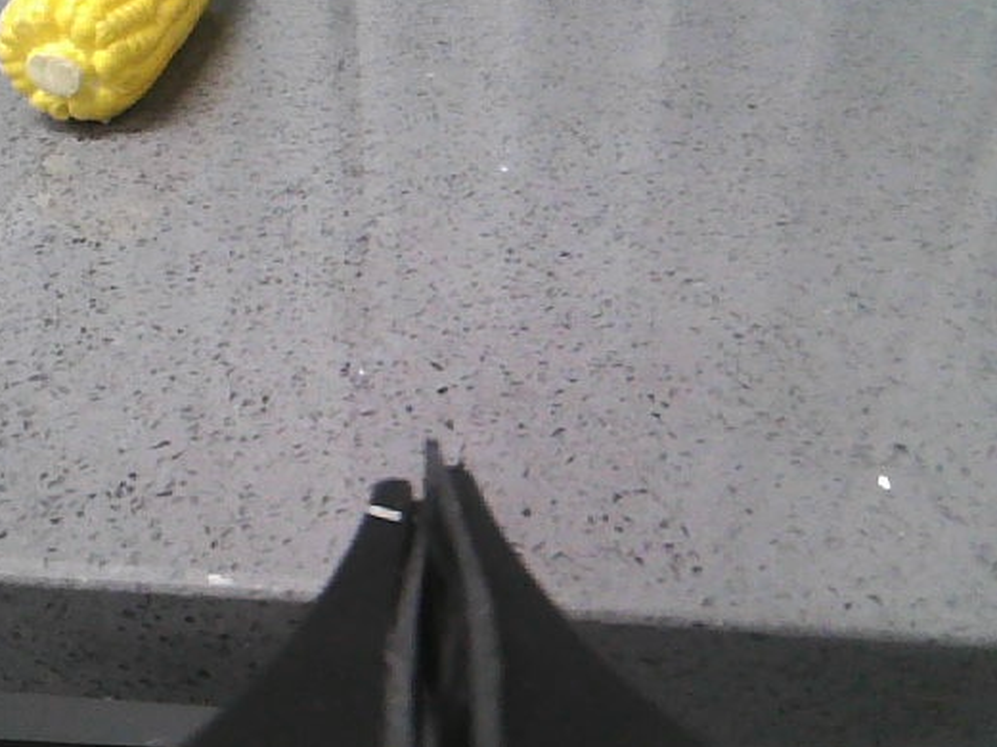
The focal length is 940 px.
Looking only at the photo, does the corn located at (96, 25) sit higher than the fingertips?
Yes.
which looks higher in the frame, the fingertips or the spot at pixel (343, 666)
In the frame, the fingertips appear higher than the spot at pixel (343, 666).
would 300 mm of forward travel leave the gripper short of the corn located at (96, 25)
No.
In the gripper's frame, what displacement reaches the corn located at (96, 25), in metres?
You'd move 0.105 m left, 0.044 m up and 0.213 m forward.
